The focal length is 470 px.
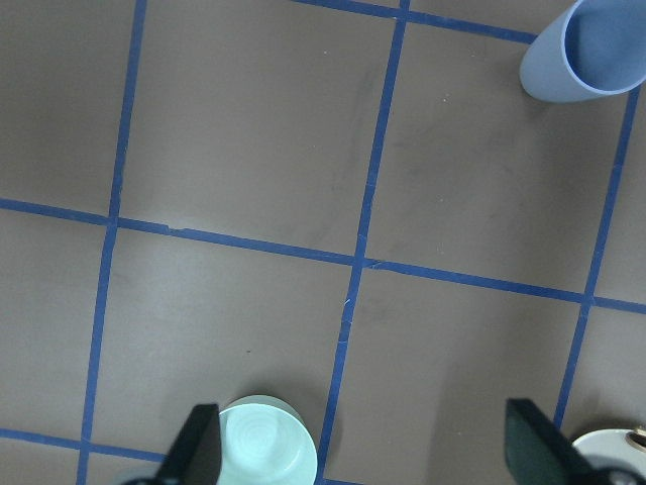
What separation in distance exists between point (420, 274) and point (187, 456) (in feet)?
1.228

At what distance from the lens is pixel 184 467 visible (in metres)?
0.110

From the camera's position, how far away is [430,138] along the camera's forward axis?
44.9 cm

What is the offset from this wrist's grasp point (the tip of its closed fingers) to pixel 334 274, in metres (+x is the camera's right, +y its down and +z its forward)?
(-0.002, -0.026, 0.304)

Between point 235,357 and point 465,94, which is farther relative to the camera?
point 235,357

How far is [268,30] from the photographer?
0.435 metres

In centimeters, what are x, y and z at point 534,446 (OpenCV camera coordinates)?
(5.6, 5.4, 12.4)

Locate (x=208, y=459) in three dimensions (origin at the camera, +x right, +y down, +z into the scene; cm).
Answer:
(-3.2, 6.0, 13.1)

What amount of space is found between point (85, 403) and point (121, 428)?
0.045 meters

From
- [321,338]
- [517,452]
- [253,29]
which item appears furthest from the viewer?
[321,338]

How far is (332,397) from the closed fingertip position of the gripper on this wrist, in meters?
0.336

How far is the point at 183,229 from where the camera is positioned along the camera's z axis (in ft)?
1.501

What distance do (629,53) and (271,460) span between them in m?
0.495

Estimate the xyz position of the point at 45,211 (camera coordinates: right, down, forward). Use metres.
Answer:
(-0.270, -0.030, 0.454)

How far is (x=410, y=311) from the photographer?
47.0 cm

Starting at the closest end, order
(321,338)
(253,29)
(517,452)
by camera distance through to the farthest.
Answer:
(517,452)
(253,29)
(321,338)

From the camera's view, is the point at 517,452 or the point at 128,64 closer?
the point at 517,452

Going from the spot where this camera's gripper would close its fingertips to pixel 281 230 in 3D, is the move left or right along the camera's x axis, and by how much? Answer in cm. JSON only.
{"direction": "left", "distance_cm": 5.5}

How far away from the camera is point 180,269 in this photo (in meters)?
0.462

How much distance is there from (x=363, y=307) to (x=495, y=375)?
0.153m

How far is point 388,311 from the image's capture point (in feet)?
1.542

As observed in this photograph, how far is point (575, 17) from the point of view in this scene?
0.415m

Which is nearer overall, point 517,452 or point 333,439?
point 517,452

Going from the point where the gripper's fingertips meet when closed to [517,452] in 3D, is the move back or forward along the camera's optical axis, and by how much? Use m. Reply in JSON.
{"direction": "back", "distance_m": 0.024}

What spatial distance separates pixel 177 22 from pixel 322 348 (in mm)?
340

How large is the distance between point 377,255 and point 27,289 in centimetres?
34.7

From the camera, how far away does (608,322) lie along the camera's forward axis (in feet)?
1.557
